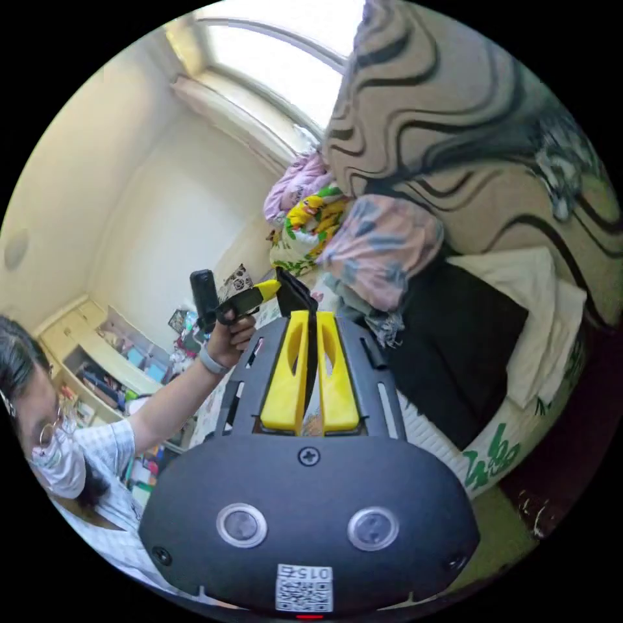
how far apart the spot at pixel (174, 198) and the spot at pixel (411, 287)
(Unit: cm) -> 254.1
Estimate depth: the spot at pixel (405, 380). (Unit: cm) -> 29.8
nearer the camera? the spot at pixel (323, 257) or the spot at pixel (411, 287) -> spot at pixel (411, 287)
